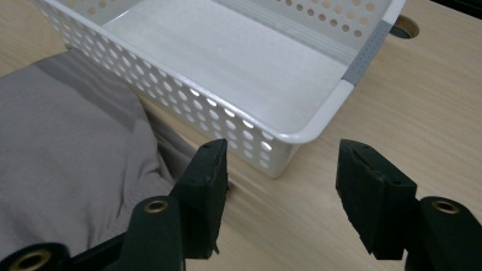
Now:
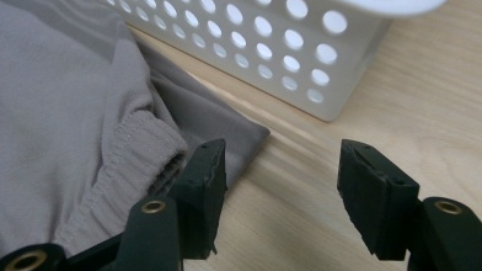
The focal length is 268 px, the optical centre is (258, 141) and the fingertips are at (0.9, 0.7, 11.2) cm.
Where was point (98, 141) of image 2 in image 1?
[121, 188]
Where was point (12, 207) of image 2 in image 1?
[61, 228]
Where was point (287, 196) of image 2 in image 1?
[247, 232]
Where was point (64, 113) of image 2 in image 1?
[93, 163]
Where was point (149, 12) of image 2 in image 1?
[157, 95]
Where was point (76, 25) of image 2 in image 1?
[103, 97]
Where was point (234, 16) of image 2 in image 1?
[213, 115]
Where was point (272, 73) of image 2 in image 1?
[237, 146]
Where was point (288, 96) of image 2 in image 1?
[248, 160]
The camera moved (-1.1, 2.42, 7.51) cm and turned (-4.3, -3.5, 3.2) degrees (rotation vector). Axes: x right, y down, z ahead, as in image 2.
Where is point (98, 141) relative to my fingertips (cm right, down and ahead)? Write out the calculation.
Match in image 1: (121, 188)
Lens distortion: small
Corrected for the turn = (121, 188) rotated by (4.3, 3.5, -3.2) degrees = (145, 173)
Disparity in x = 145 − 98 = 47 px
Pixels from centre = 145 − 258 = -113 px
Depth = (focal length × move right − pixels from centre × move ahead) ÷ disparity = (268 × (-1.1) − (-113) × 7.51) ÷ 47 = (-294.8 − (-848.63)) ÷ 47 = 553.83 ÷ 47 = 11.8 cm
Right of the camera = (x − centre x) × depth ÷ focal length = (98 − 258) × 11.8 ÷ 268 = -7.0 cm
Down from the camera = (y − centre y) × depth ÷ focal length = (141 − 141) × 11.8 ÷ 268 = 0.0 cm
From the fingertips = (right, down, depth) − fingertips = (-7.0, 0.0, 11.8) − (0.9, 0.7, 11.2) = (-7.9, -0.7, 0.6) cm
Between the fingers? no
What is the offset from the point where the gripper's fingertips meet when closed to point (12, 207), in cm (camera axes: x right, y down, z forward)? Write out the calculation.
Match in image 1: (61, 228)
Lens distortion: small
Corrected for the turn = (61, 228) rotated by (4.3, 3.5, -3.2) degrees = (93, 213)
Disparity in x = 93 − 12 = 81 px
Pixels from centre = 93 − 258 = -165 px
Depth = (focal length × move right − pixels from centre × move ahead) ÷ disparity = (268 × (-1.1) − (-165) × 7.51) ÷ 81 = (-294.8 − (-1239.15)) ÷ 81 = 944.35 ÷ 81 = 11.7 cm
Right of the camera = (x − centre x) × depth ÷ focal length = (12 − 258) × 11.7 ÷ 268 = -10.7 cm
Down from the camera = (y − centre y) × depth ÷ focal length = (207 − 141) × 11.7 ÷ 268 = 2.9 cm
From the fingertips = (right, down, depth) − fingertips = (-10.7, 2.9, 11.7) − (0.9, 0.7, 11.2) = (-11.6, 2.2, 0.5) cm
Between the fingers? no
